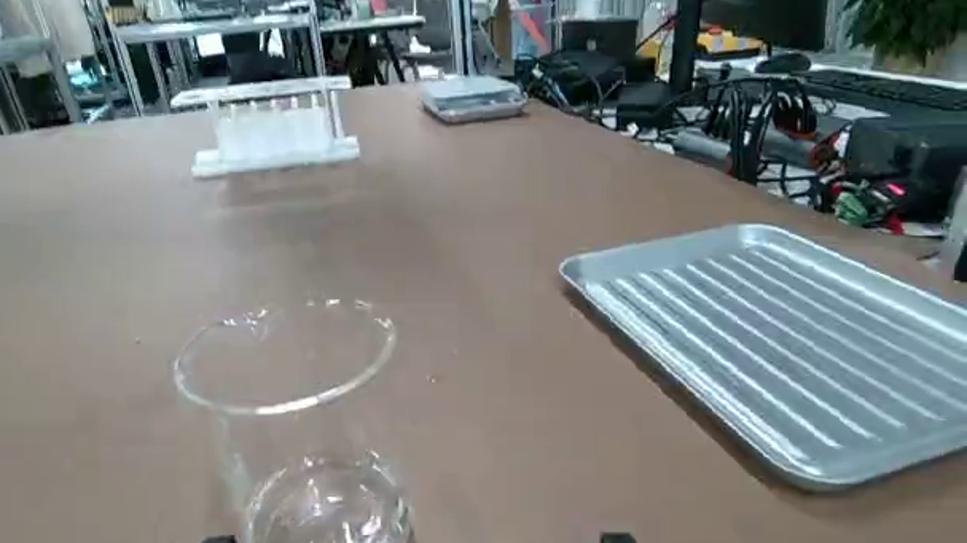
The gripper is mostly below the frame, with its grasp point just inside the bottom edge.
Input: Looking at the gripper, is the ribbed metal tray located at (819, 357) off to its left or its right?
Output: right
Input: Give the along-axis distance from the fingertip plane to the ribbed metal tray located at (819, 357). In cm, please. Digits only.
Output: 20.4
